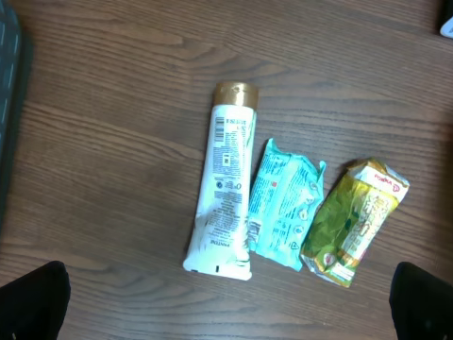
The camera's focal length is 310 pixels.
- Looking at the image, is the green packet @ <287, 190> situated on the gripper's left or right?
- Right
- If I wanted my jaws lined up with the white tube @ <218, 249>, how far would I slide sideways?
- Left by 7 millimeters
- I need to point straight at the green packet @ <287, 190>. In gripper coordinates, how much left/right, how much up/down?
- Right by 69 millimeters, down by 97 millimeters
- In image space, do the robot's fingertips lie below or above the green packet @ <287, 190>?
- Below
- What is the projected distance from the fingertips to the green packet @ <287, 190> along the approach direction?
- 225 millimeters
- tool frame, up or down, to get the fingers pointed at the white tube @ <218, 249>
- Down
